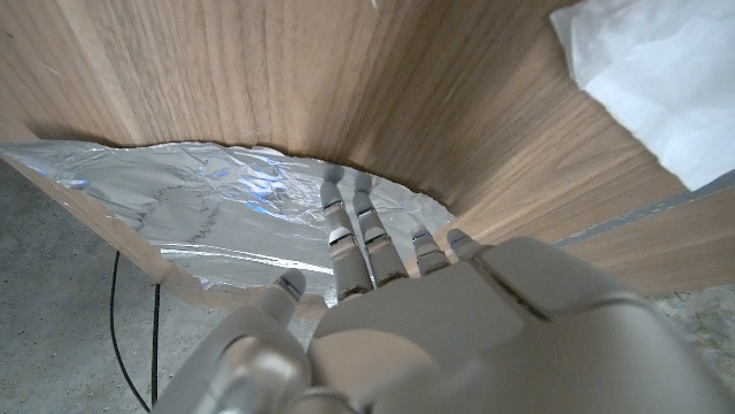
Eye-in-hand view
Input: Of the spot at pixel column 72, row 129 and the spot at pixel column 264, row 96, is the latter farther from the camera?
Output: no
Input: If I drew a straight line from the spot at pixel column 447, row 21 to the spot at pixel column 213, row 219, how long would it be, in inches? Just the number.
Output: 8.2
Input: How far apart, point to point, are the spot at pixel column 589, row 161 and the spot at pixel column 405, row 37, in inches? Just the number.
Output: 5.5
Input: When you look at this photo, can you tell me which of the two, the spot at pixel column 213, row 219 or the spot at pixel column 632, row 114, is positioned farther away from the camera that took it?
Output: spot at pixel column 213, row 219
